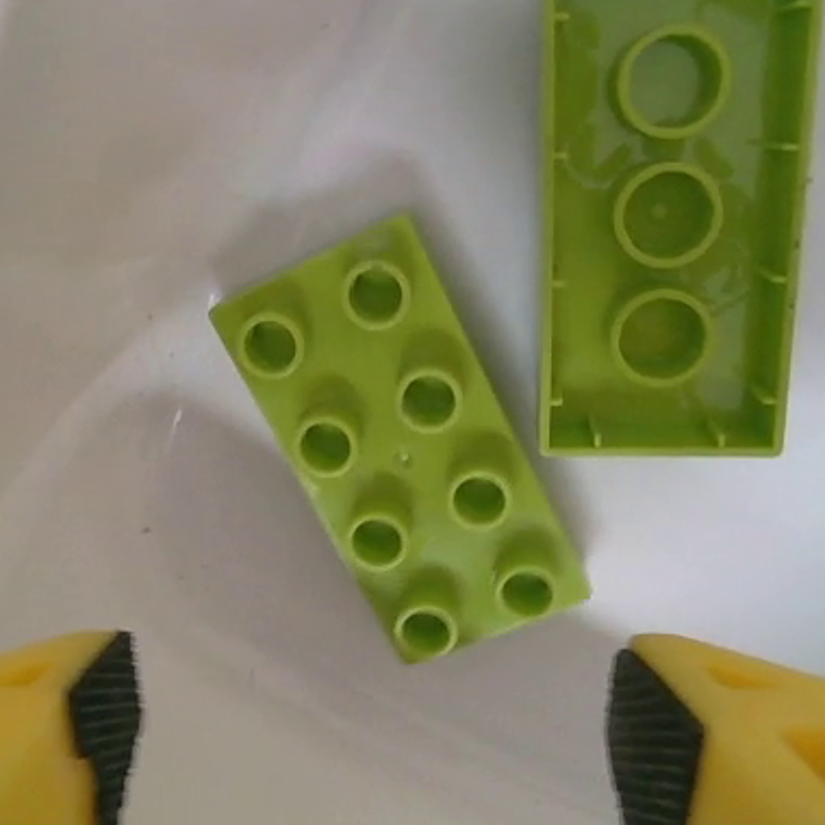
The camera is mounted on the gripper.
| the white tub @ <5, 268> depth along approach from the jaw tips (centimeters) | 6 |
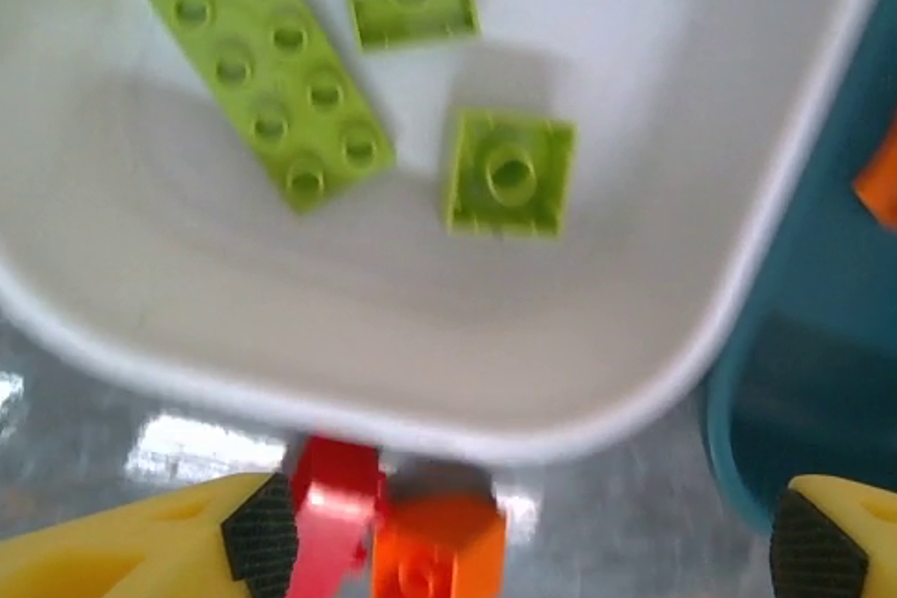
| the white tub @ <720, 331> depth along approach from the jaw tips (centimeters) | 7 |
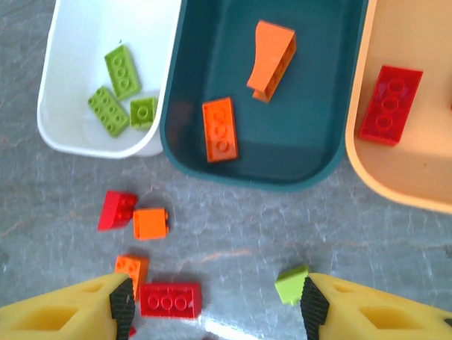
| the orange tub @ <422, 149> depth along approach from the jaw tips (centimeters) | 17 |
